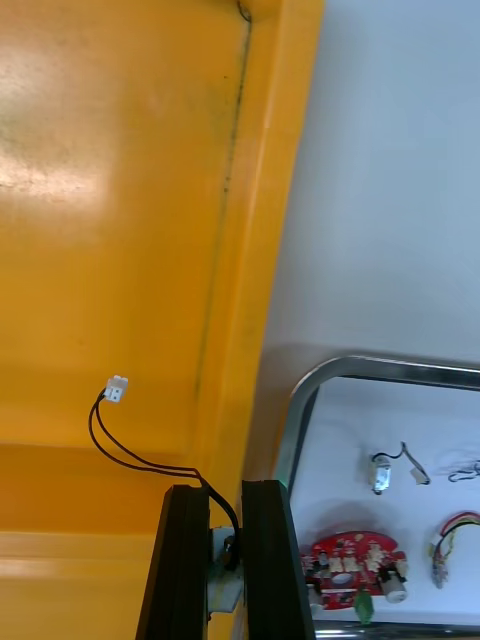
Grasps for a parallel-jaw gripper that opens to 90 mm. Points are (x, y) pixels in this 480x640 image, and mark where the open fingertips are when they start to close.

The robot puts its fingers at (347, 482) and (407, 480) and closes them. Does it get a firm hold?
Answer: Yes

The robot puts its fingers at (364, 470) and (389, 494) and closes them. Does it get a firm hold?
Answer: No

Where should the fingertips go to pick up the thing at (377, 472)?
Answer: [[340, 478], [416, 477]]

